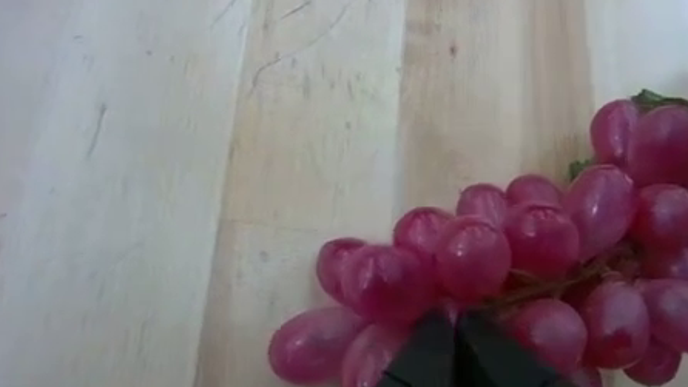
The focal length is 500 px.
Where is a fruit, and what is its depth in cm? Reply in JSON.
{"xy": [539, 228], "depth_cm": 11.1}
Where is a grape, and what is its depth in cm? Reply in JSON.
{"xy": [313, 338], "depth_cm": 11.4}
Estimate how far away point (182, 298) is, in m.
0.119
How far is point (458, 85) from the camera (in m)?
0.162
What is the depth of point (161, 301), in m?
0.117
